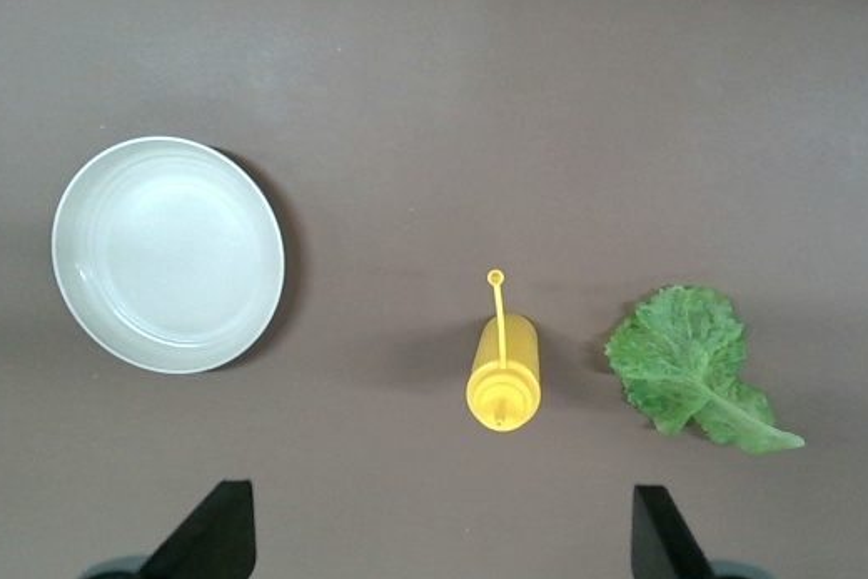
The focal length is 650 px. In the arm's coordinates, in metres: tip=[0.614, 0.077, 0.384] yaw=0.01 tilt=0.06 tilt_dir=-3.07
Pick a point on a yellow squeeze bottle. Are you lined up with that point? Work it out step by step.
Yellow squeeze bottle: pixel (504, 379)
Where the gripper would land: (500, 283)
Error right in the picture ≈ 0.007 m
Error up in the picture ≈ -0.041 m
Picture right, in the arm's axes = (cos(yaw), sin(yaw)) = (cos(0.01), sin(0.01)) = (1.000, 0.010)
Picture up, in the arm's axes = (-sin(yaw), cos(yaw)) = (-0.010, 1.000)
Move = error right × picture right + error up × picture up = 0.007 × (1.000, 0.010) + (-0.041) × (-0.010, 1.000) = (0.007, -0.041) m
New position = tip + move = (0.614, 0.077) + (0.007, -0.041) = (0.621, 0.036) m
Length of the move = √(0.007² + (-0.041)²) = 0.042 m
Lined up (within 0.02 m)? 0.042 ≥ 0.02, so no
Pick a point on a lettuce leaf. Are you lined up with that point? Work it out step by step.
Lettuce leaf: pixel (678, 352)
Where the gripper would land: (500, 283)
Error right in the picture ≈ 0.145 m
Error up in the picture ≈ -0.058 m
Picture right, in the arm's axes = (cos(yaw), sin(yaw)) = (cos(0.01), sin(0.01)) = (1.000, 0.010)
Picture up, in the arm's axes = (-sin(yaw), cos(yaw)) = (-0.010, 1.000)
Move = error right × picture right + error up × picture up = 0.145 × (1.000, 0.010) + (-0.058) × (-0.010, 1.000) = (0.146, -0.057) m
New position = tip + move = (0.614, 0.077) + (0.146, -0.057) = (0.760, 0.020) m
Length of the move = √(0.146² + (-0.057)²) = 0.157 m
Lined up (within 0.02 m)? 0.157 ≥ 0.02, so no
